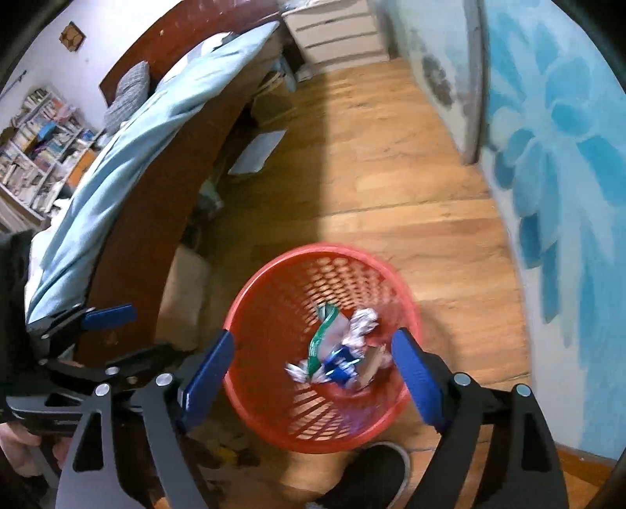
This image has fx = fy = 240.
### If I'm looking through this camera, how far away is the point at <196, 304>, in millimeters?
About 675 millimeters.

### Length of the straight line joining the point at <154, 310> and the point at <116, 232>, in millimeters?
About 139 millimeters.

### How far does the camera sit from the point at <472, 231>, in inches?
About 19.3 inches.

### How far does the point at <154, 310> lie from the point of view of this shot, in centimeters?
About 32.3 centimeters.

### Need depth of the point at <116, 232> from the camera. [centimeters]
About 25.6 centimeters.

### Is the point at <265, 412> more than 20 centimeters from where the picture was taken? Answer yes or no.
Yes.

